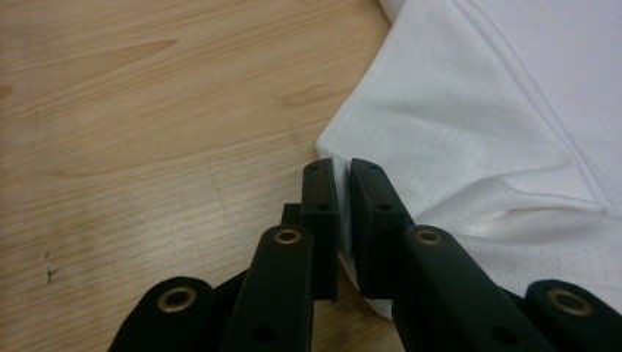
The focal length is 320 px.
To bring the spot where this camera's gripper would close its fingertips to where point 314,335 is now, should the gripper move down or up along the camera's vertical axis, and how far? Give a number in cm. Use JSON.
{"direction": "down", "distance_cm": 4.1}

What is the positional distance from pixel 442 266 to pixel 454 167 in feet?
0.159

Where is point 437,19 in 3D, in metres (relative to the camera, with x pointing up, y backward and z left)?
(0.066, -0.134, -0.053)

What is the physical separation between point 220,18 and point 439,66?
0.105m

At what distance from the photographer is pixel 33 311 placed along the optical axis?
0.102 m

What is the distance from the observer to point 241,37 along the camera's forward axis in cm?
14.9

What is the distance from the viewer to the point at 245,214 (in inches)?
4.45

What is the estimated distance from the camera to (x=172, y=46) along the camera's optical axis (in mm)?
148

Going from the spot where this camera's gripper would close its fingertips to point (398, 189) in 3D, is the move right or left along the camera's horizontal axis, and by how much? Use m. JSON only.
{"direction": "right", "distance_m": 0.018}

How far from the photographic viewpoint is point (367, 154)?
10.7 cm

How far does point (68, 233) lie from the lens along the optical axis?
11.2 centimetres

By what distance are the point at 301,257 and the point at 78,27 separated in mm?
169

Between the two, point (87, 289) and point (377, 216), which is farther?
point (87, 289)

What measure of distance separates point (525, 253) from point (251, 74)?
121 millimetres

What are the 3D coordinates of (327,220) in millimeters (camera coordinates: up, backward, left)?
(-11, -76, -4)

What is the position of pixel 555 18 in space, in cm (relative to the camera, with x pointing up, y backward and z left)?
(7.5, -15.0, -11.6)

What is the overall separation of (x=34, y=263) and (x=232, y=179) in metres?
0.072

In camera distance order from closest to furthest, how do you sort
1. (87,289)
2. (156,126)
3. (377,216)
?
(377,216)
(87,289)
(156,126)

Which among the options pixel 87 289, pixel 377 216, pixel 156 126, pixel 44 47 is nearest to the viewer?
pixel 377 216

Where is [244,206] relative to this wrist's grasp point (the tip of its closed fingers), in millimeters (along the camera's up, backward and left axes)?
(-3, -1, 34)

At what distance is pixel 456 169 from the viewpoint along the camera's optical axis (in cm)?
10.1

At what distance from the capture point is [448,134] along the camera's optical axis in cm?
10.9

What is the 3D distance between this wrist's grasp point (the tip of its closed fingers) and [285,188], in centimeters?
2.0

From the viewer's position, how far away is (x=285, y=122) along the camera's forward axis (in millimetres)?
129

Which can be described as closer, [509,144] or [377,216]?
[377,216]

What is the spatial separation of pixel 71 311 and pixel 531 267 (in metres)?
0.141

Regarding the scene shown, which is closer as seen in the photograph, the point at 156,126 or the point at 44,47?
the point at 156,126
